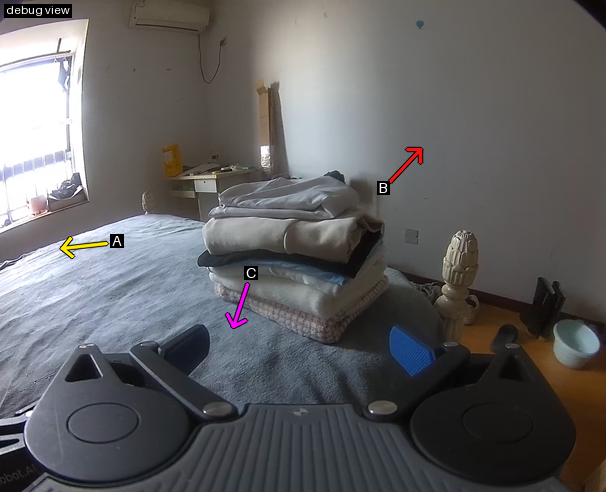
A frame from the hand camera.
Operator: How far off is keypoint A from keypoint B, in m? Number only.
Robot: 1.92
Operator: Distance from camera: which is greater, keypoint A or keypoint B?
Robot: keypoint B
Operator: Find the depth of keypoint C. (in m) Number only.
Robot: 0.48
